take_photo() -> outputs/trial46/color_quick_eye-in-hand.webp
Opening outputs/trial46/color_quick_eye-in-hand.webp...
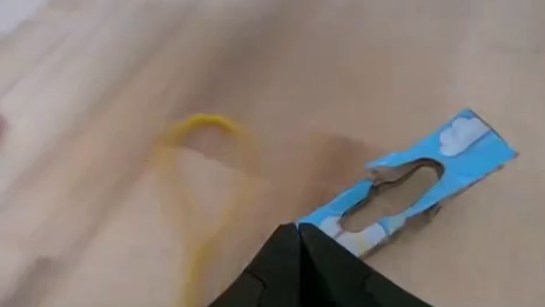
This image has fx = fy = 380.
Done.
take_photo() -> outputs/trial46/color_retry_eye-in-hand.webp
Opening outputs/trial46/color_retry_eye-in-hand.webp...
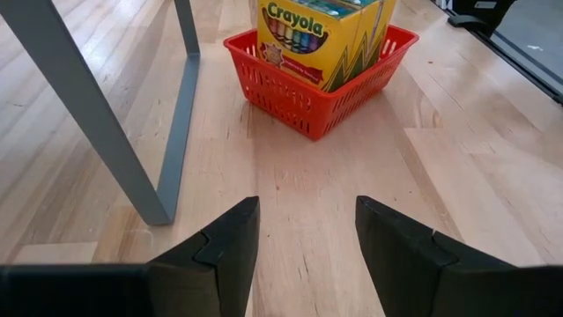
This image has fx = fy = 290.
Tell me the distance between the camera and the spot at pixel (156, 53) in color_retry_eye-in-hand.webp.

~0.339m

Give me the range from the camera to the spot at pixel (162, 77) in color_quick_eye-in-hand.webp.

~0.133m

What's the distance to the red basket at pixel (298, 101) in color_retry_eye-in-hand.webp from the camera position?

~0.225m

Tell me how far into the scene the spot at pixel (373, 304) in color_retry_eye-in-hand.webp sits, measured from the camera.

~0.158m

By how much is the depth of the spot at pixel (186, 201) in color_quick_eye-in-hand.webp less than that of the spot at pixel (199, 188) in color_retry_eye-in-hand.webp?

0.096m

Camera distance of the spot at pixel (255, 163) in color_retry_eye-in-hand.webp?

~0.226m

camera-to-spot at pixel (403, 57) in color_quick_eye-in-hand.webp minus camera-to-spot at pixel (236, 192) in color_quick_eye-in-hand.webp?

~0.022m

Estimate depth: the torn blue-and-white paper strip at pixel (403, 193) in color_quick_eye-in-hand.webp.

~0.111m

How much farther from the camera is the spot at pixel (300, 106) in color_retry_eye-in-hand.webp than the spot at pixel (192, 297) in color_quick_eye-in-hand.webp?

0.130m

